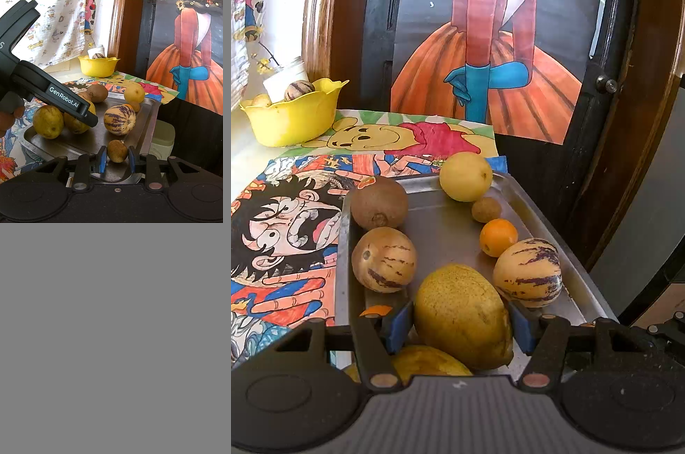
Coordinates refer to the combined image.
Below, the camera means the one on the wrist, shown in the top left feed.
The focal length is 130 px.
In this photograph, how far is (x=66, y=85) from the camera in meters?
0.469

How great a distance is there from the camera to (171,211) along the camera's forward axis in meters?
0.035

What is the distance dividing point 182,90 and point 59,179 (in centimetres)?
83.7

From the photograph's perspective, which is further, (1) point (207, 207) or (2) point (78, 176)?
(2) point (78, 176)

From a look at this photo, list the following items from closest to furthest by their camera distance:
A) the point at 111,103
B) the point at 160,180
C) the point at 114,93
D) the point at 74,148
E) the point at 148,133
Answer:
the point at 160,180
the point at 74,148
the point at 148,133
the point at 111,103
the point at 114,93

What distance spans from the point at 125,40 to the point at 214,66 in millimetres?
566

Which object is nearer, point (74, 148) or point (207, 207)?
point (207, 207)

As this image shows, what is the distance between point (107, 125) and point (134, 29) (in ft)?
2.559

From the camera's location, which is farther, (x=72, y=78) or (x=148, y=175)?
(x=72, y=78)

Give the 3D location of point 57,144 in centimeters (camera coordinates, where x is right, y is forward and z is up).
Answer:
(-8.4, 18.0, -4.9)

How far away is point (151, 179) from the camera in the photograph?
0.193ft

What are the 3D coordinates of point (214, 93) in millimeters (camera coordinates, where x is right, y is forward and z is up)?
(630, 591, 122)

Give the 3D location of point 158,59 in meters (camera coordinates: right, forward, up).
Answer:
(0.306, 0.750, 0.346)

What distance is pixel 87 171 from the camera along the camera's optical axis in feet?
0.224

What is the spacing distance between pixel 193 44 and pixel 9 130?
0.910 meters

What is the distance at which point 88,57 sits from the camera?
0.602 m

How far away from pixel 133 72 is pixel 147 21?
1.322 ft

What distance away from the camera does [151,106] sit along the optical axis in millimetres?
325

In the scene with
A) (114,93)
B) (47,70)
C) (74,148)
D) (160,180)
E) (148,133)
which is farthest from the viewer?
(47,70)

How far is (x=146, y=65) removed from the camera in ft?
2.695

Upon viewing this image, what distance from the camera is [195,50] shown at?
22.98 inches

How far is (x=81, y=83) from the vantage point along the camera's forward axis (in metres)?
0.508

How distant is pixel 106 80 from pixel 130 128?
442 mm
